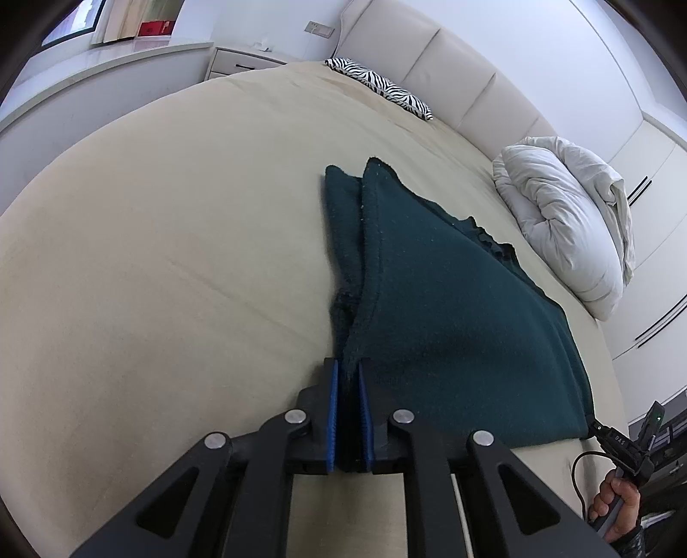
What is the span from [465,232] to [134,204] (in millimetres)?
351

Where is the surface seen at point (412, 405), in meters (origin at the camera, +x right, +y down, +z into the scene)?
(0.037, 0.057, 0.131)

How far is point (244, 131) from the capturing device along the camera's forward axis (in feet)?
0.699

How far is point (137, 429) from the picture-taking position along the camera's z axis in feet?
0.219

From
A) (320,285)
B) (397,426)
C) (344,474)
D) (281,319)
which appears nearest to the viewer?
(397,426)

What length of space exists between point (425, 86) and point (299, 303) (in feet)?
5.742

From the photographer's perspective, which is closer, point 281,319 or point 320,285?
point 281,319

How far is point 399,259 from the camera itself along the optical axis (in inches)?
7.12

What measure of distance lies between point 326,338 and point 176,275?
81 millimetres

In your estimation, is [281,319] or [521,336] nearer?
[281,319]

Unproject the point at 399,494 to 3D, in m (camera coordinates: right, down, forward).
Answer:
(0.027, 0.097, 0.103)

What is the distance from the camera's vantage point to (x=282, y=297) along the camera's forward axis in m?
0.133

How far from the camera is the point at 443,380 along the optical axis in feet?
0.488

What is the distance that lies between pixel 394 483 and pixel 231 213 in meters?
0.175

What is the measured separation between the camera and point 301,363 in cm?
11.9

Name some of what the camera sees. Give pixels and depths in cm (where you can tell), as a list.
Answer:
- cream headboard (451,73)
- dark green fleece cloth (451,318): 17.5 cm
- beige bed (150,258): 10.5 cm
- bunched white duvet (567,223)
- zebra-striped pillow (382,88): 97.0 cm

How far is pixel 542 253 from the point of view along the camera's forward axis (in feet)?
1.897

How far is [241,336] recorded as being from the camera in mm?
111
